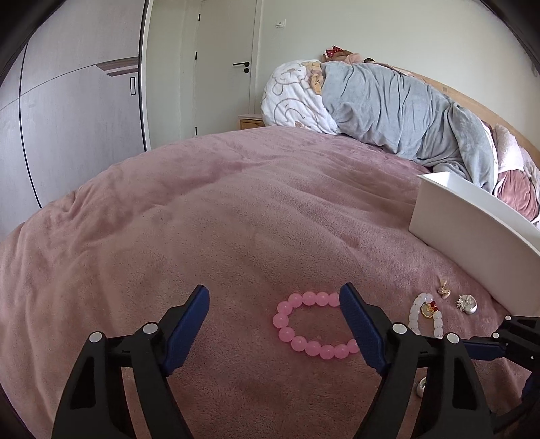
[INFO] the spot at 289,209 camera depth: 27.5 centimeters.
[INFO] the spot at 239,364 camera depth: 11.9 centimeters.
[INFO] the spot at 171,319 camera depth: 7.9 centimeters.
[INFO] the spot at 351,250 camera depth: 22.5 centimeters.
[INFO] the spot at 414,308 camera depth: 16.3 centimeters.
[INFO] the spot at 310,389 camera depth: 10.8 centimeters.
